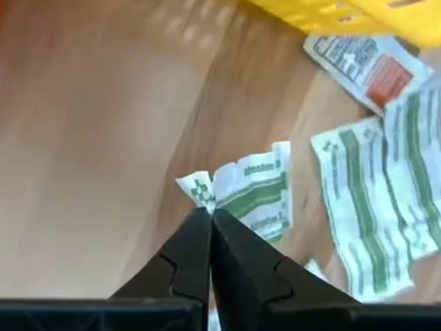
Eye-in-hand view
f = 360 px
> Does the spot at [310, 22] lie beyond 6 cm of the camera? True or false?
True
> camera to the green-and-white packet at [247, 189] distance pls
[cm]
The camera is 15.5 cm from the green-and-white packet at [247, 189].
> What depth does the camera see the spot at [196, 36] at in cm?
The depth is 14.2 cm.
